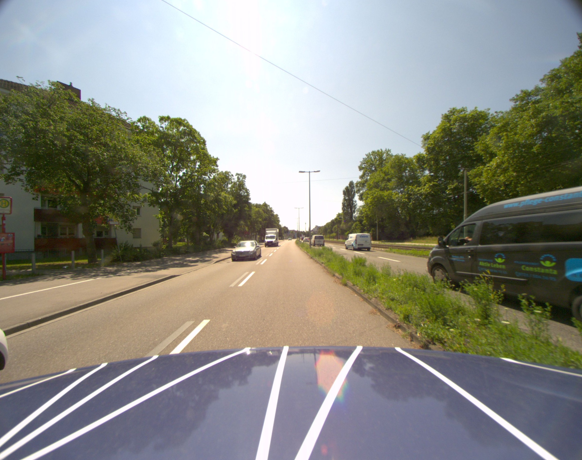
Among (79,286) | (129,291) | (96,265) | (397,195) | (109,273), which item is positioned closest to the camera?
(129,291)

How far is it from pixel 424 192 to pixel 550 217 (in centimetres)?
4160

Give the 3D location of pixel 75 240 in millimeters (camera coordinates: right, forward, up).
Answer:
(-21342, 20987, -1095)

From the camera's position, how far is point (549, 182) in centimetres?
2182

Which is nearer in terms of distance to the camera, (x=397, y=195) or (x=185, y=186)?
(x=185, y=186)

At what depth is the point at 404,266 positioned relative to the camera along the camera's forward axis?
11986 mm

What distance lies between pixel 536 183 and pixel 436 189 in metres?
18.5

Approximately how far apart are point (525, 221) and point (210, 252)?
24.0 m

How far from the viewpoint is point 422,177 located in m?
45.4

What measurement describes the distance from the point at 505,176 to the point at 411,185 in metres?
17.9

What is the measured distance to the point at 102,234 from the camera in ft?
77.6

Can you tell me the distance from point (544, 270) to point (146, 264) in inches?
664

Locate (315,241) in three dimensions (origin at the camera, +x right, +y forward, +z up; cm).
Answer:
(386, 3506, -193)

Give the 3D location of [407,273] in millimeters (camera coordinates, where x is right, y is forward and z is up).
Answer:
(5006, 9415, -1899)

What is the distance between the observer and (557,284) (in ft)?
11.9

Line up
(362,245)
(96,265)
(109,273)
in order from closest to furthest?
(109,273)
(96,265)
(362,245)

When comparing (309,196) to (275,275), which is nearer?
(275,275)

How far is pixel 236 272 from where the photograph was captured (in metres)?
10.8

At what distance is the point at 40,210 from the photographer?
1929 cm

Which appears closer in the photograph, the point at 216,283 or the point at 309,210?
the point at 216,283

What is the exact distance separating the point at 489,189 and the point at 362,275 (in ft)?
123

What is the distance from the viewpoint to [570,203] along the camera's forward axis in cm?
374

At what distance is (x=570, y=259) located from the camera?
3.58 metres
